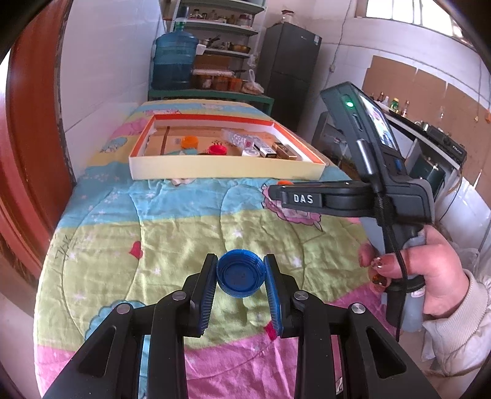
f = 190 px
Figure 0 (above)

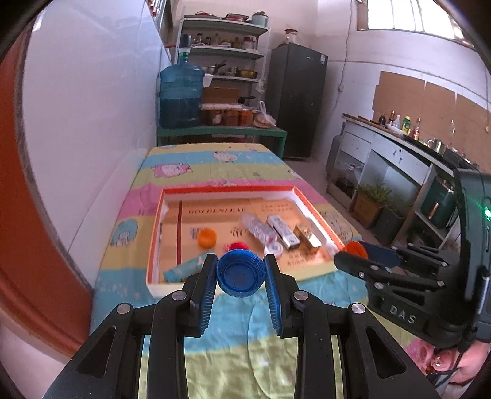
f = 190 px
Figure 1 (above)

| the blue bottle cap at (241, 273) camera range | 11.4 centimetres |
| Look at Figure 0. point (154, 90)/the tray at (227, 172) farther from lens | Point (154, 90) |
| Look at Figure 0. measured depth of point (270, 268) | 9.8 centimetres |
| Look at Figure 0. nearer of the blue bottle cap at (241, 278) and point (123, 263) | The blue bottle cap at (241, 278) |
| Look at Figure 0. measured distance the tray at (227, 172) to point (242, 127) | 24.1 centimetres |
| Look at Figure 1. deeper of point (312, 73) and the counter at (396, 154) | Point (312, 73) |
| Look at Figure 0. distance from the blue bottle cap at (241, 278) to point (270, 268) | 2.4 centimetres |
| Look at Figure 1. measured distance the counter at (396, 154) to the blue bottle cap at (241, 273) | 135.5 centimetres |
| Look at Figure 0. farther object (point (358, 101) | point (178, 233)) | Point (178, 233) |
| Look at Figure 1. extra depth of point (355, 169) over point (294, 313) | 136.1 centimetres |
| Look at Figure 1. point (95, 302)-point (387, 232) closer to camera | Point (95, 302) |
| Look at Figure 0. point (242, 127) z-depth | 44.1 centimetres |
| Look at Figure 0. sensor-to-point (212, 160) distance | 23.7 centimetres |
